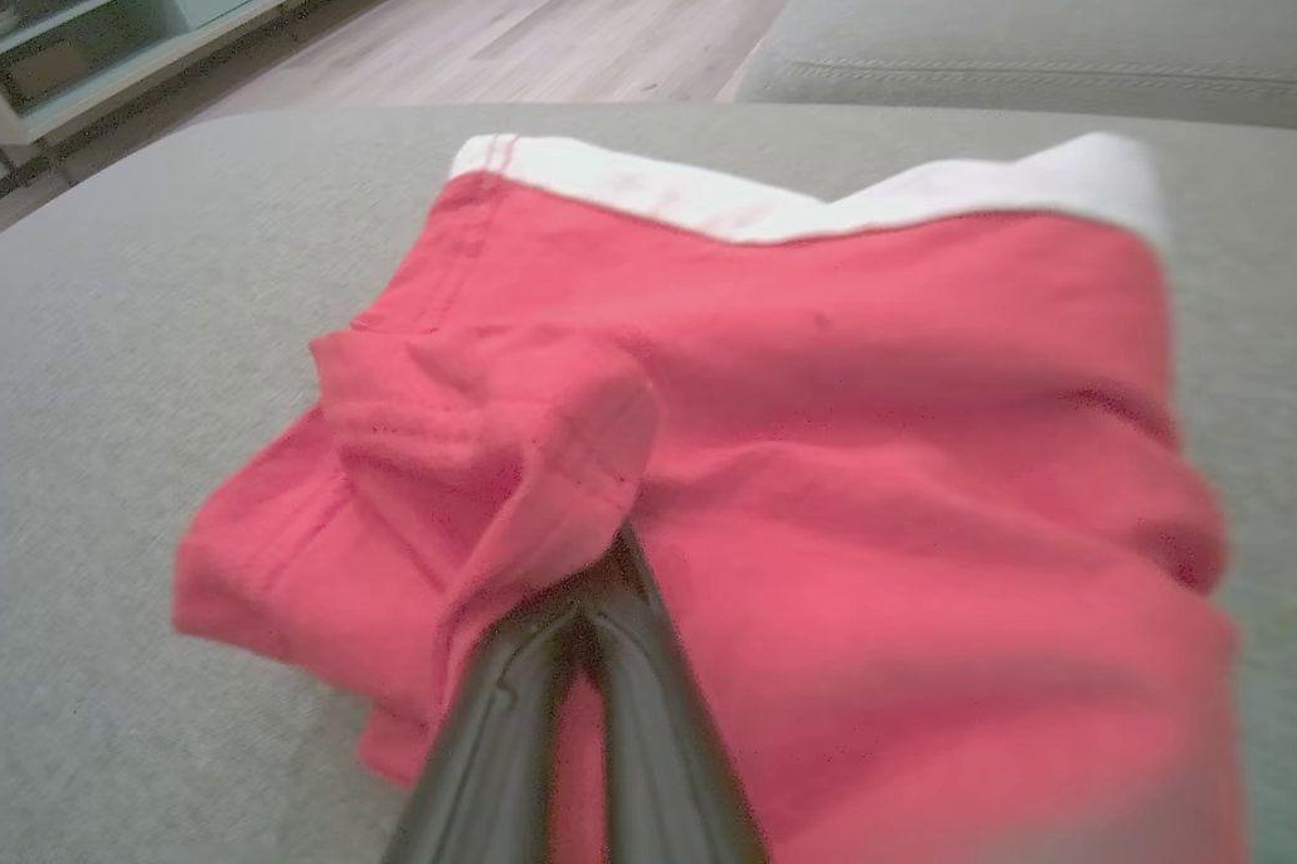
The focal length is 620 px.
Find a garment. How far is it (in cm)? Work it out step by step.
Location: (773, 462)
Edges: (209, 498), (1214, 498)
Apparent size = 1214 - 209 = 1005 px
Physical size: about 15.7 cm
Depth = focal length * physical size / apparent size = 620 * 15.7 / 1005 = 9.7 cm
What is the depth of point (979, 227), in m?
0.104
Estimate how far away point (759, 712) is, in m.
0.081
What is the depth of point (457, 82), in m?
1.453
